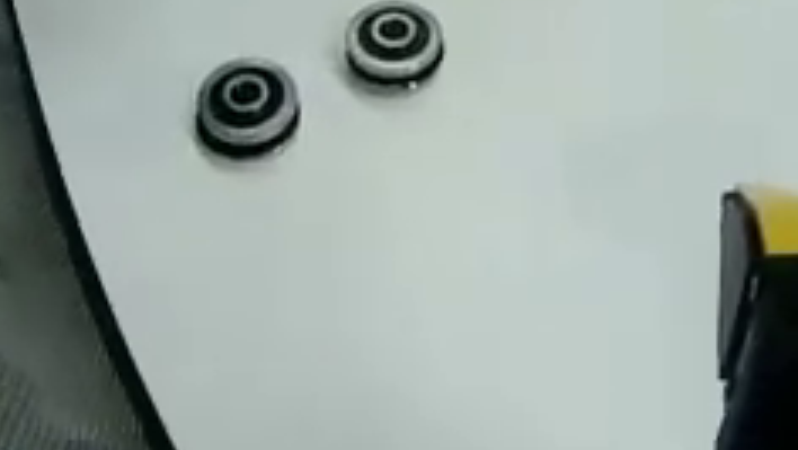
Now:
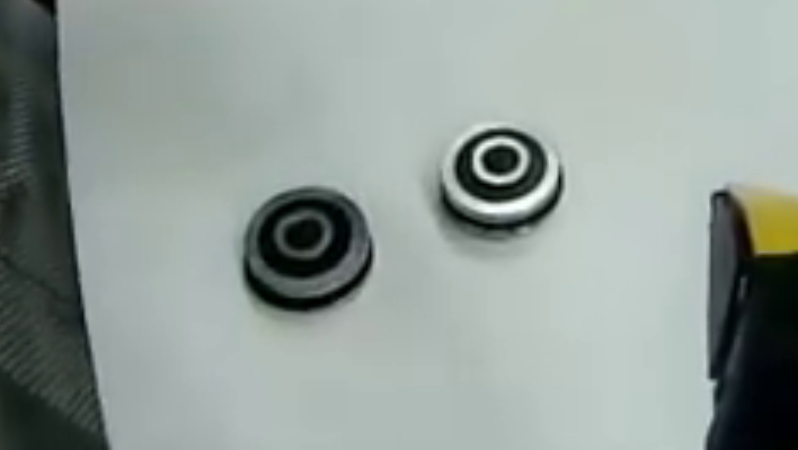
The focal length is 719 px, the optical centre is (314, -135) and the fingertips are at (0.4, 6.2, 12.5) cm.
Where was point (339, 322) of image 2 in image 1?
[278, 165]
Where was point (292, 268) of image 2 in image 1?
[237, 120]
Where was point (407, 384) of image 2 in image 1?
[337, 206]
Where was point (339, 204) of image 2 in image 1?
[272, 70]
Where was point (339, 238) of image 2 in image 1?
[274, 96]
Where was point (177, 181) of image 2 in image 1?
[129, 53]
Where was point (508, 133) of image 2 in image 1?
[399, 10]
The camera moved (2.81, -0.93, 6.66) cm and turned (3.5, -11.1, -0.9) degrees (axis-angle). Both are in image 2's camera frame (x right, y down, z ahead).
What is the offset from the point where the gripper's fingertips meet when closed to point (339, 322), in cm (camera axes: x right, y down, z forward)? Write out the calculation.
Match in image 1: (278, 165)
Lens distortion: too large to triangulate
Depth by eye ≈ 20.0 cm
Right of the camera ≈ 0.8 cm
Down from the camera ≈ 14.8 cm
From the fingertips = (right, down, depth) - fingertips = (0.8, 14.8, 20.0) - (0.4, 6.2, 12.5) = (0.4, 8.6, 7.5) cm
Between the fingers? no
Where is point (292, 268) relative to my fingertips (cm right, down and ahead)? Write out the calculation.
Match in image 1: (237, 120)
Lens distortion: too large to triangulate
Depth by eye ≈ 20.2 cm
Right of the camera ≈ -0.7 cm
Down from the camera ≈ 12.8 cm
From the fingertips = (right, down, depth) - fingertips = (-0.7, 12.8, 20.2) - (0.4, 6.2, 12.5) = (-1.1, 6.6, 7.7) cm
Between the fingers? no
